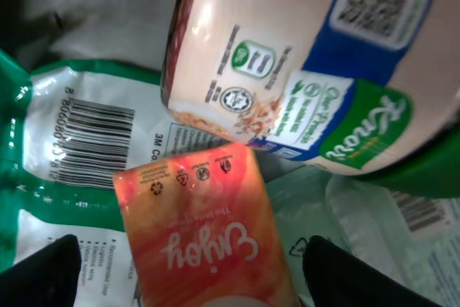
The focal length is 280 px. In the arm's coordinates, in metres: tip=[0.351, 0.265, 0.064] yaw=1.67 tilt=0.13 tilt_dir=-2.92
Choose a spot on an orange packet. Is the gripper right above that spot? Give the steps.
Orange packet: pixel (200, 230)
Where the gripper would land: (186, 252)
Offset right in the picture ≈ 0.005 m
Offset up in the picture ≈ 0.009 m
Picture right, in the arm's axes = (cos(yaw), sin(yaw)) = (cos(1.67), sin(1.67)) = (-0.099, 0.995)
Picture up, in the arm's axes = (-sin(yaw), cos(yaw)) = (-0.995, -0.099)
Move = offset right · picture right + offset up · picture up = 0.005 · (-0.099, 0.995) + 0.009 · (-0.995, -0.099) = (-0.009, 0.004) m
Goal = tip + move = (0.351, 0.265) + (-0.009, 0.004) = (0.342, 0.269) m
Distance to move = √((-0.009)² + 0.004²) = 0.010 m
Lined up (within 0.02 m)? 0.010 < 0.02, so yes
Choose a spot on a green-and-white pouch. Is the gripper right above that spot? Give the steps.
Green-and-white pouch: pixel (77, 145)
Where the gripper would land: (186, 252)
Offset right in the picture ≈ -0.047 m
Offset up in the picture ≈ 0.029 m
Picture right, in the arm's axes = (cos(yaw), sin(yaw)) = (cos(1.67), sin(1.67)) = (-0.099, 0.995)
Picture up, in the arm's axes = (-sin(yaw), cos(yaw)) = (-0.995, -0.099)
Move = offset right · picture right + offset up · picture up = -0.047 · (-0.099, 0.995) + 0.029 · (-0.995, -0.099) = (-0.024, -0.050) m
Goal = tip + move = (0.351, 0.265) + (-0.024, -0.050) = (0.327, 0.215) m
Distance to move = √((-0.024)² + (-0.050)²) = 0.055 m
Lined up (within 0.02 m)? 0.055 ≥ 0.02, so no
